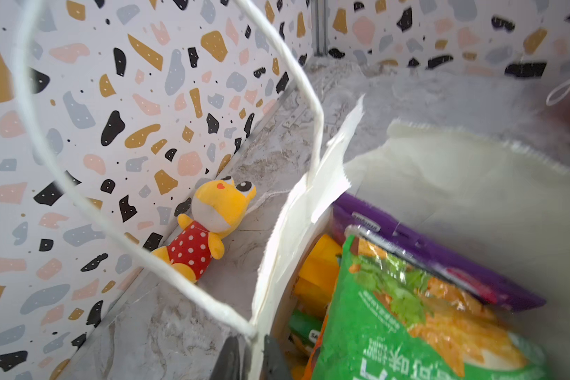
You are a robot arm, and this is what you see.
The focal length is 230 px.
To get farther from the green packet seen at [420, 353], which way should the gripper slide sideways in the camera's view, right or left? Left
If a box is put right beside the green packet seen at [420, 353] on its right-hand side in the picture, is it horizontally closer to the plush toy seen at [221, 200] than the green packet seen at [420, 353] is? No
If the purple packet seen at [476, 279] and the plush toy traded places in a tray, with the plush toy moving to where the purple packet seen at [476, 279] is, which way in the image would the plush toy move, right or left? Right
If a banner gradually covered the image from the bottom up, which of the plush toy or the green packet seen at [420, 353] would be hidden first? The green packet
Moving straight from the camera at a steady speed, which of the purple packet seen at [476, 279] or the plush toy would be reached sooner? The purple packet
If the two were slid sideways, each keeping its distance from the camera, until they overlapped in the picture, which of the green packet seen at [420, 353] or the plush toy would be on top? The green packet
